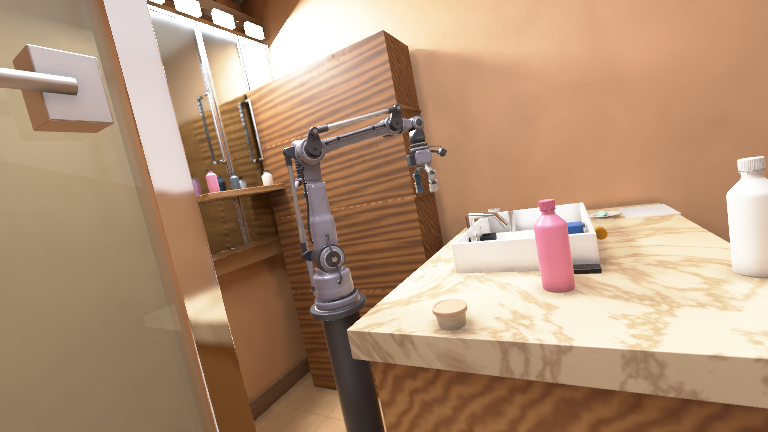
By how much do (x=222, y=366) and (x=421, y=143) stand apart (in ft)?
2.90

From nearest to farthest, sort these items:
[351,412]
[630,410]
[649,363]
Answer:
[649,363], [630,410], [351,412]

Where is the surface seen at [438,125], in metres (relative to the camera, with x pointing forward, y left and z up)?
(1.743, -0.292, 0.484)

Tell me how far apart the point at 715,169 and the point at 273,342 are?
2.42 meters

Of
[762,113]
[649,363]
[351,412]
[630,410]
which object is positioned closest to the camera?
[649,363]

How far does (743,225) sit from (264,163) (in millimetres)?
1986

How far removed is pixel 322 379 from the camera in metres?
2.09

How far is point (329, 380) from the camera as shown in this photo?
206.3 cm

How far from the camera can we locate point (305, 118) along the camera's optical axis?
1.77 metres

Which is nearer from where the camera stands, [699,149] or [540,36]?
[699,149]

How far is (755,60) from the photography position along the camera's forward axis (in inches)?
45.96

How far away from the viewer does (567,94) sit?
4.753 feet

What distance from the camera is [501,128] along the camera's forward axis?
1.60 meters

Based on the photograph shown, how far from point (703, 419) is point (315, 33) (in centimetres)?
225.4

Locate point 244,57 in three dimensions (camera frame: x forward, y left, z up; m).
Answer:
(1.978, 0.847, 0.962)

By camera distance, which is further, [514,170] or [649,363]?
[514,170]

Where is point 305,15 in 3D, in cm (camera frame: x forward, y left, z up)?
(200.2, 48.2, 123.2)

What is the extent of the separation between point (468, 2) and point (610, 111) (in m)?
0.83

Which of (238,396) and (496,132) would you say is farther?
(496,132)

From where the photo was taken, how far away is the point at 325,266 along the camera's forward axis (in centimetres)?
91.7

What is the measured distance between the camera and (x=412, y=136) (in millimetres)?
1101

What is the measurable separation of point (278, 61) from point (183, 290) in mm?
2070

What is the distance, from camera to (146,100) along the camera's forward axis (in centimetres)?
46.7
